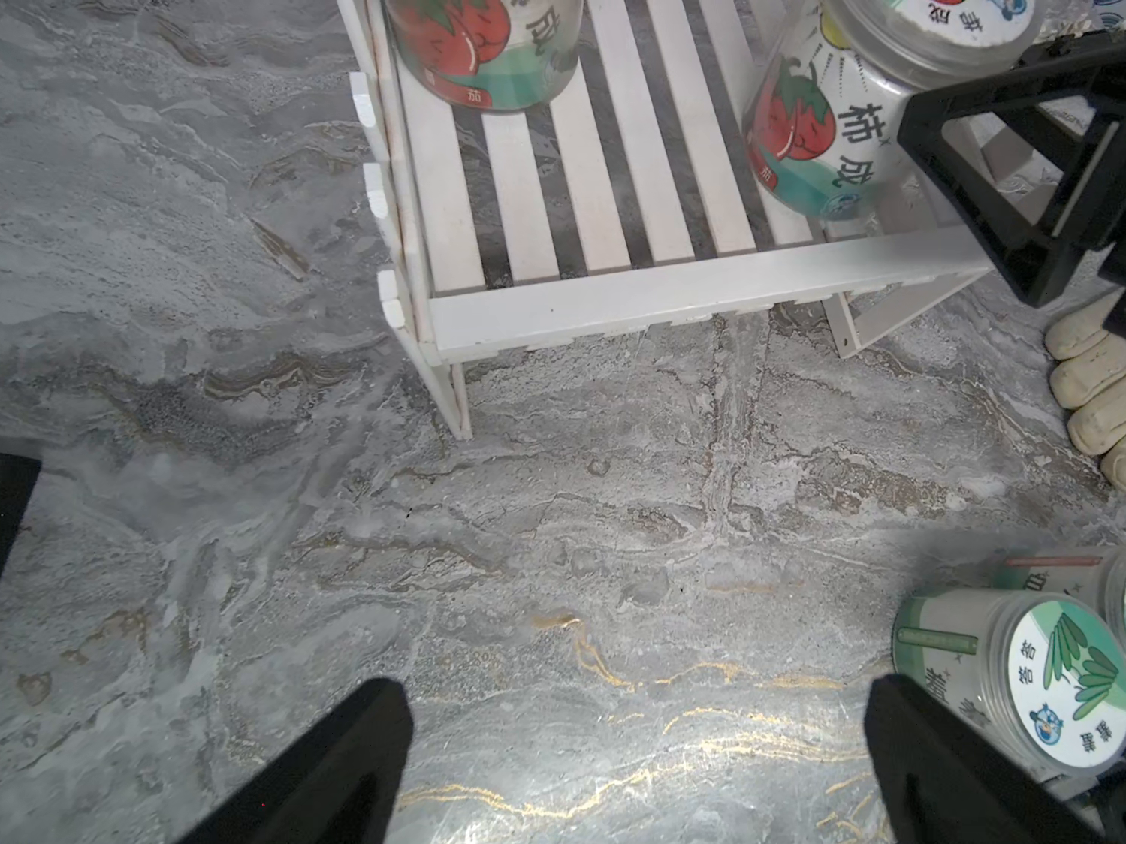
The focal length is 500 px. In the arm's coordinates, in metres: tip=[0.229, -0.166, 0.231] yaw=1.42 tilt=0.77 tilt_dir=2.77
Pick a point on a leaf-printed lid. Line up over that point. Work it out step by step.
Leaf-printed lid: pixel (1067, 661)
Going straight down, the gripper lands at: (563, 618)
Gap right in the picture ≈ 0.261 m
Gap up in the picture ≈ -0.019 m
Picture right, in the arm's axes = (cos(yaw), sin(yaw)) = (cos(1.42), sin(1.42)) = (0.150, 0.989)
Picture up, in the arm's axes = (-sin(yaw), cos(yaw)) = (-0.989, 0.150)
Move = gap right * picture right + gap up * picture up = 0.261 * (0.150, 0.989) + (-0.019) * (-0.989, 0.150) = (0.058, 0.255) m
Goal = tip + move = (0.229, -0.166) + (0.058, 0.255) = (0.287, 0.089) m
Distance to move = sqrt(0.058^2 + 0.255^2) = 0.262 m
Lined up to begin with (within 0.02 m)? 0.262 >= 0.02, so no
